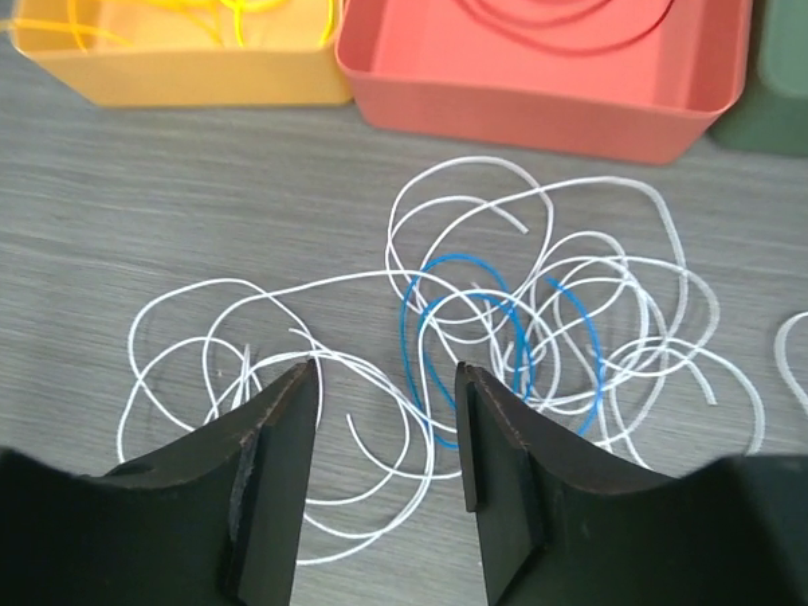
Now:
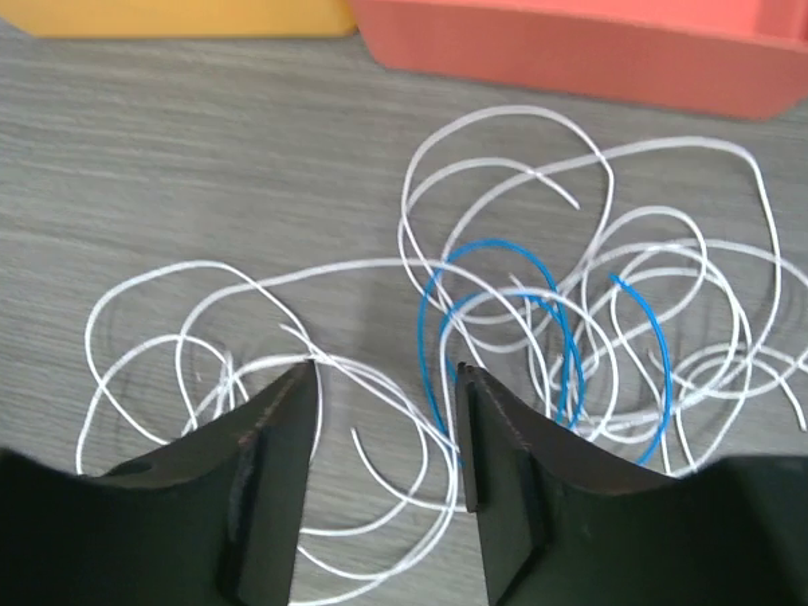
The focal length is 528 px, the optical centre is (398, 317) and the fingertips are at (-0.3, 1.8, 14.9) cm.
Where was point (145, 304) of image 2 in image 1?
[177, 314]
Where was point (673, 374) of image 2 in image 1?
[605, 360]
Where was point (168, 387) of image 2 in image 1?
[194, 382]
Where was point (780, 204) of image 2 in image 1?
[681, 228]
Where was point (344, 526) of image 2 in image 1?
[339, 497]
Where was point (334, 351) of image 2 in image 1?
[333, 348]
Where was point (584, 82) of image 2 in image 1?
[525, 137]
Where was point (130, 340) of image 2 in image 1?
[164, 344]
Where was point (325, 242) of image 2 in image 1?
[326, 262]
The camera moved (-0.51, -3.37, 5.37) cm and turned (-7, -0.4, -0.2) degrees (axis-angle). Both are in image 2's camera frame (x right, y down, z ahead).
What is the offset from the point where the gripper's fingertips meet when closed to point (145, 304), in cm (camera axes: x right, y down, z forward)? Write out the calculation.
In image 1: (177, 314)
Lens distortion: small
With the camera's turn undone = (177, 314) rotated by (7, 0.4, 0.2) degrees = (180, 248)
Disparity in y = 248 − 304 = -56 px
Pixels from centre = 248 − 317 = -69 px
Depth = (focal length × move down − pixels from centre × move ahead) / disparity = (528 × (-3.37) − (-69) × 5.37) / (-56) = (-1779.36 − (-370.53)) / (-56) = -1408.83 / (-56) = 25.2 cm
Right of the camera = (x − centre x) × depth / focal length = (145 − 398) × 25.2 / 528 = -12.1 cm
Down from the camera = (y − centre y) × depth / focal length = (304 − 317) × 25.2 / 528 = -0.6 cm
From the fingertips = (right, down, depth) − fingertips = (-12.1, -0.6, 25.2) − (-0.3, 1.8, 14.9) = (-11.8, -2.4, 10.3) cm
Between the fingers? no
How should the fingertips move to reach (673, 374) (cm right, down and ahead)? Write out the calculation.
In image 1: (605, 360)
Lens distortion: small
With the camera's turn undone = (605, 360) rotated by (7, 0.4, 0.2) degrees = (609, 296)
Disparity in y = 296 − 374 = -78 px
Pixels from centre = 296 − 317 = -21 px
Depth = (focal length × move down − pixels from centre × move ahead) / disparity = (528 × (-3.37) − (-21) × 5.37) / (-78) = (-1779.36 − (-112.77)) / (-78) = -1666.59 / (-78) = 21.4 cm
Right of the camera ≈ 11.3 cm
Down from the camera ≈ 2.3 cm
From the fingertips = (right, down, depth) − fingertips = (11.3, 2.3, 21.4) − (-0.3, 1.8, 14.9) = (11.6, 0.5, 6.5) cm
Between the fingers? no
